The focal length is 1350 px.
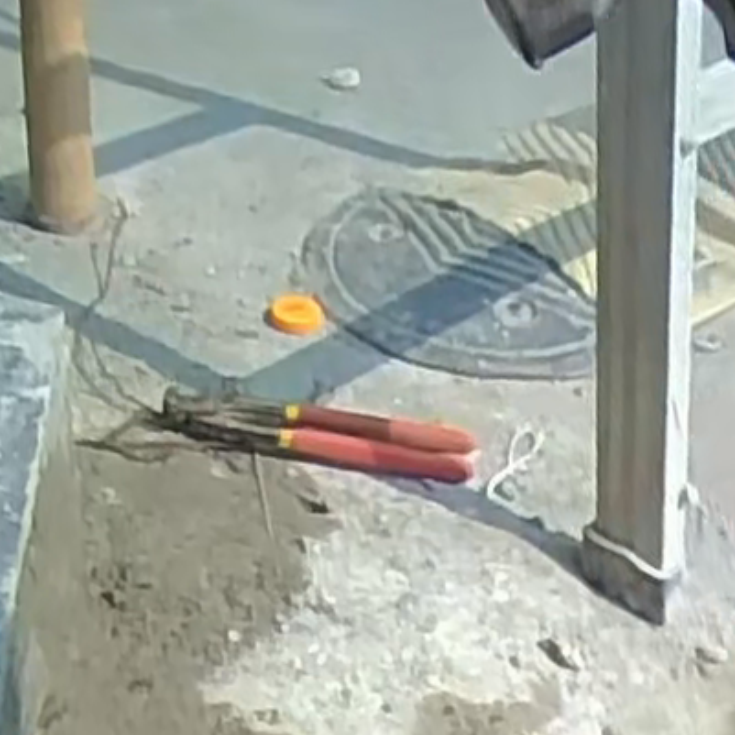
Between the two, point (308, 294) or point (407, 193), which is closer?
point (308, 294)

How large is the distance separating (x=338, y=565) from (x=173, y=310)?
374mm

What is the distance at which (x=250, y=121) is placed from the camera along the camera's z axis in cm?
147.5

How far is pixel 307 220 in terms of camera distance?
127.0 centimetres

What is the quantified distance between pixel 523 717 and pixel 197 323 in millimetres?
509

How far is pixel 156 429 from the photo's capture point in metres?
0.99

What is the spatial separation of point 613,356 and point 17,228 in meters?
0.66

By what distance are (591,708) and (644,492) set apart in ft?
0.47

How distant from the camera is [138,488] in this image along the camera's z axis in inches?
35.12

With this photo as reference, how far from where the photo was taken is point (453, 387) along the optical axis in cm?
106.2

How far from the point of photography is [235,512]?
0.89m

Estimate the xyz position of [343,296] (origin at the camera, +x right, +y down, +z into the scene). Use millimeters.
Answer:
(-20, -59, 1139)

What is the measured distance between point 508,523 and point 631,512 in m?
0.10

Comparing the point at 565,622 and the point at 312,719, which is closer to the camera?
the point at 312,719

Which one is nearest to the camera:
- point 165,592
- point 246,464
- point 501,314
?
point 165,592

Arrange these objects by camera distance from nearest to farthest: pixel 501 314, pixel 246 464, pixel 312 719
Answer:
pixel 312 719 → pixel 246 464 → pixel 501 314

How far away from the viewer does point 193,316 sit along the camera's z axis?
44.50 inches

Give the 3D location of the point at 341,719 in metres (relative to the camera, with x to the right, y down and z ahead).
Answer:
(-0.013, 0.180, 0.678)

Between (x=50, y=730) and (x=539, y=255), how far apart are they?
2.199 feet

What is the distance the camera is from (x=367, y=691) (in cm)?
70.6

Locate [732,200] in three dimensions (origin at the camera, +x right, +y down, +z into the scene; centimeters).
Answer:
(33.4, -15.2, 125.7)

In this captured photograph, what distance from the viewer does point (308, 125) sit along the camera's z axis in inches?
58.79

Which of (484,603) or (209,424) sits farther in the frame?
(209,424)
